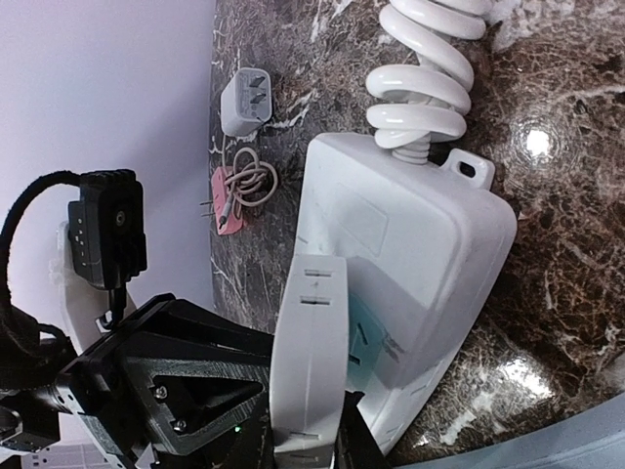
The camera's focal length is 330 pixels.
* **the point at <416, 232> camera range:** 8.2cm.
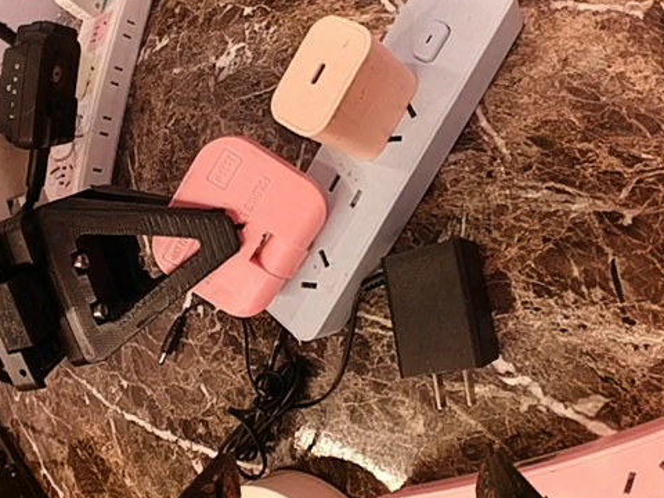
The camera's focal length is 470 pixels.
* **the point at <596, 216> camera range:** 16.2cm.
